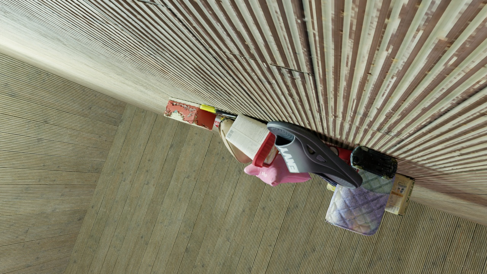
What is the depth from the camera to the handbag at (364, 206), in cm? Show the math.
Edges: (368, 172), (349, 230)
Actual span parallel to the image plane: about 16.4 cm
Span in pixels = sqrt((368 - 349)^2 + (230 - 172)^2) = 61 px
Focal length: about 350 px
Depth = focal length * actual span / span in pixels = 350 * 16.4 / 61 = 94.1 cm
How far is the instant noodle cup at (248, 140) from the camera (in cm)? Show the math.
Edges: (234, 120), (274, 158)
Actual span parallel to the image plane: about 14.1 cm
Span in pixels = sqrt((274 - 234)^2 + (158 - 120)^2) = 55 px
Depth = focal length * actual span / span in pixels = 350 * 14.1 / 55 = 89.7 cm
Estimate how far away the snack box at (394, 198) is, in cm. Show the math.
Edges: (327, 184), (405, 212)
Actual span parallel to the image plane: about 25.6 cm
Span in pixels = sqrt((405 - 327)^2 + (212 - 184)^2) = 83 px
Depth = focal length * actual span / span in pixels = 350 * 25.6 / 83 = 108.0 cm
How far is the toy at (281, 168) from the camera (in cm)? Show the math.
Edges: (243, 169), (310, 178)
Actual span parallel to the image plane: about 19.0 cm
Span in pixels = sqrt((310 - 243)^2 + (178 - 169)^2) = 68 px
Depth = focal length * actual span / span in pixels = 350 * 19.0 / 68 = 97.8 cm
